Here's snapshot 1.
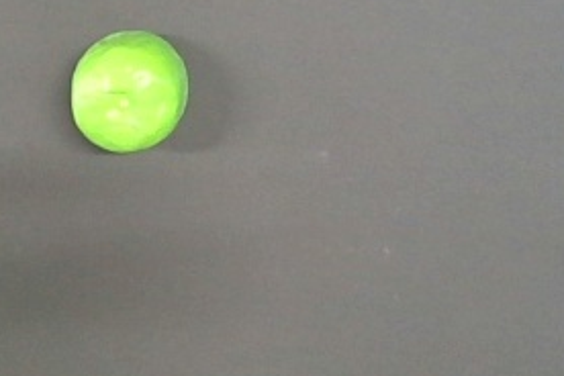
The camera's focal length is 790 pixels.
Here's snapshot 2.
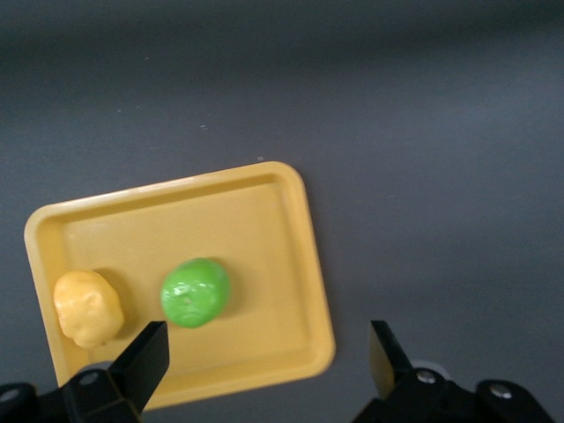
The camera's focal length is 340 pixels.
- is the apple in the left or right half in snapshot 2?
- Left.
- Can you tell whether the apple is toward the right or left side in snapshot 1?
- Left.
